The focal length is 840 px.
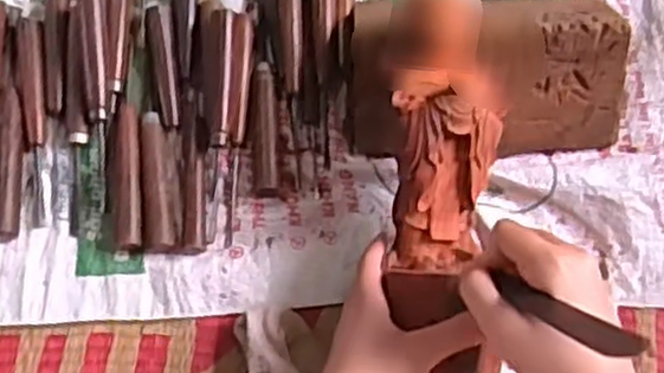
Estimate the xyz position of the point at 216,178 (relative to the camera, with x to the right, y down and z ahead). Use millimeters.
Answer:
(-88, -7, 647)

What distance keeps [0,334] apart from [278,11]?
317 millimetres

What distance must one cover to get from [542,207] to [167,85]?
1.014 feet

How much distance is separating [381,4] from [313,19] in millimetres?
62

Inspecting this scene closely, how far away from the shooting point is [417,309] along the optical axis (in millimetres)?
547

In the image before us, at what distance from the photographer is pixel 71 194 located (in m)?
0.656

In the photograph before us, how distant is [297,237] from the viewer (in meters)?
0.647

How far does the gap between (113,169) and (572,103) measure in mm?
354

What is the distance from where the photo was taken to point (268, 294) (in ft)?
2.077

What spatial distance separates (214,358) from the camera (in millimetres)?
618

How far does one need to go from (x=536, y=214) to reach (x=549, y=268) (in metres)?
0.203

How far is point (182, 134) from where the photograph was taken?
2.174 feet

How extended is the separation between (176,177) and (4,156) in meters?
0.132

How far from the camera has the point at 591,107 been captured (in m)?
0.636

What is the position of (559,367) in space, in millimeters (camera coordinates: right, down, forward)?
(119, 94, 445)

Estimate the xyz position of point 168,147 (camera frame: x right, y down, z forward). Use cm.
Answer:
(-12.6, -3.1, 65.8)

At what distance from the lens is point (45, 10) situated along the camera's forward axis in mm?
689

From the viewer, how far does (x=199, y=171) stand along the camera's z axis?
647 millimetres
